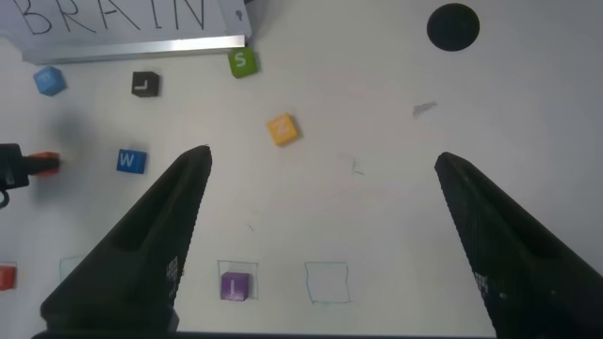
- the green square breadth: 32 millimetres
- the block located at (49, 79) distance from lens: 420 millimetres
